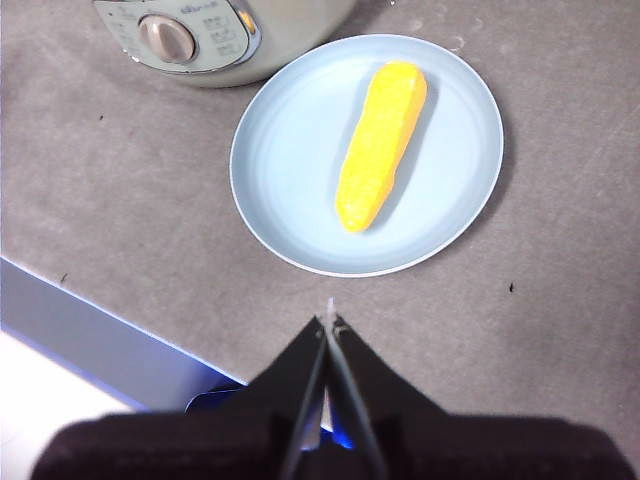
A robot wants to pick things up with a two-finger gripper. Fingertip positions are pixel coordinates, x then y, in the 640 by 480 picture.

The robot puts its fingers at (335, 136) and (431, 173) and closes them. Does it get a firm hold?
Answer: Yes

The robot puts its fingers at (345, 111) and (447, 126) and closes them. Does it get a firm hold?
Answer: Yes

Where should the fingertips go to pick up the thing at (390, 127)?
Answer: [[343, 151], [417, 168]]

